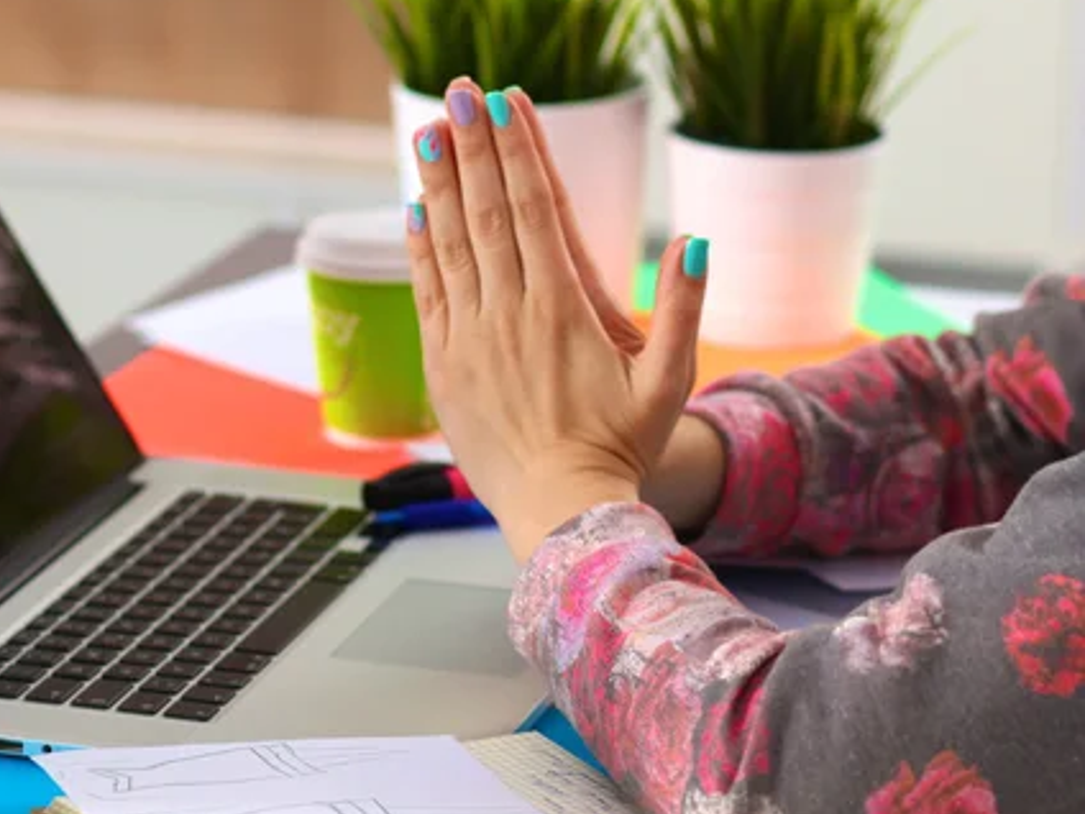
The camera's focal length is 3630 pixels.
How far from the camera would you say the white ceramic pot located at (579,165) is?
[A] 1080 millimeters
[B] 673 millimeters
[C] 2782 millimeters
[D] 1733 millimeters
[D] 1733 millimeters
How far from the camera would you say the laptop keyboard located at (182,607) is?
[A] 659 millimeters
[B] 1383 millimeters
[B] 1383 millimeters
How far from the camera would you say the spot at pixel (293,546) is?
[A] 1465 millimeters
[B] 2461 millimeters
[A] 1465 millimeters
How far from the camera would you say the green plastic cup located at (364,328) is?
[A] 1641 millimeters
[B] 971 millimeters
[A] 1641 millimeters
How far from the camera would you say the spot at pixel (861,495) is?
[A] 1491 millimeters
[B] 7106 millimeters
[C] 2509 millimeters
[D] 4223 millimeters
[A] 1491 millimeters
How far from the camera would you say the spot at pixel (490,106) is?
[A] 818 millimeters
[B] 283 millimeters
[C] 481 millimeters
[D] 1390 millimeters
[D] 1390 millimeters
